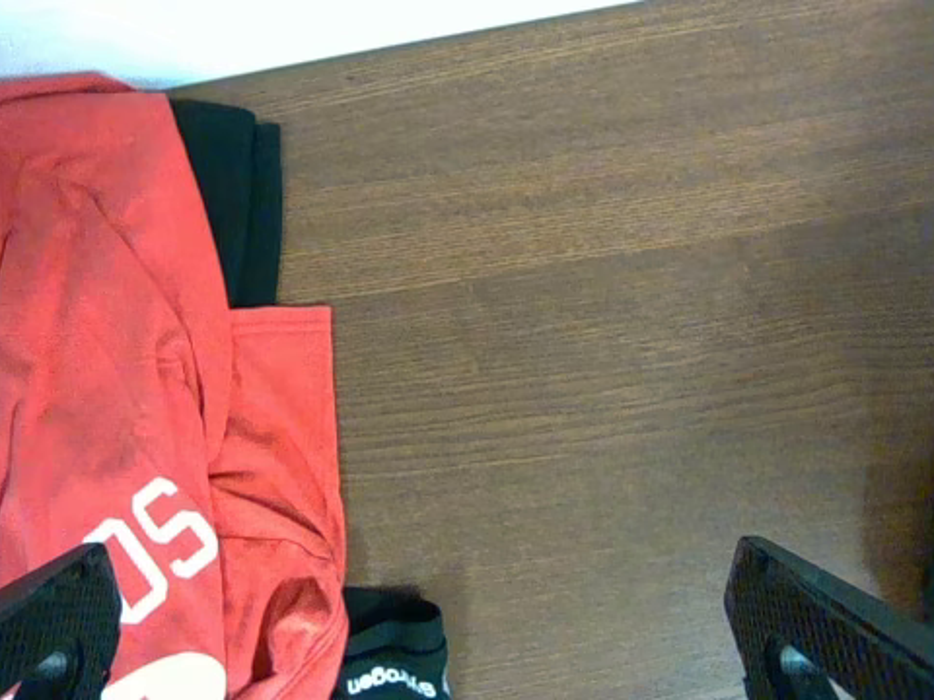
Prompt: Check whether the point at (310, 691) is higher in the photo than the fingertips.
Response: No

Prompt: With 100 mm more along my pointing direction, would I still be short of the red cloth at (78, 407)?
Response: Yes

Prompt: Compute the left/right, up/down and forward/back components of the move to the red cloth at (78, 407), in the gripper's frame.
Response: 186 mm left, 102 mm down and 216 mm forward

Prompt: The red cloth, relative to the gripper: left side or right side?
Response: Left

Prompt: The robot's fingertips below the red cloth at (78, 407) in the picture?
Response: Yes

